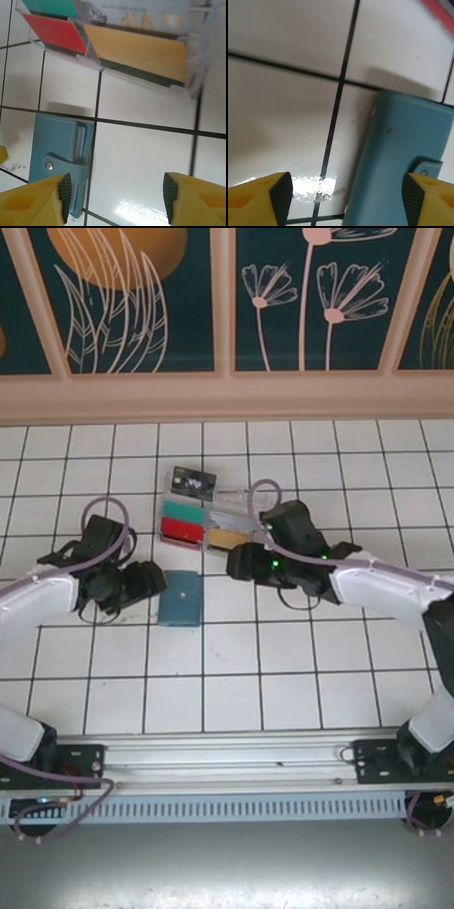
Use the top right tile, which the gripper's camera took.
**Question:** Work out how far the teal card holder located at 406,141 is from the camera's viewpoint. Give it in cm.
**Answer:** 12.7 centimetres

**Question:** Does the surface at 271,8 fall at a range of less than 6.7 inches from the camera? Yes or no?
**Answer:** yes

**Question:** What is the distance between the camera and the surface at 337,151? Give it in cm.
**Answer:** 13.1 centimetres

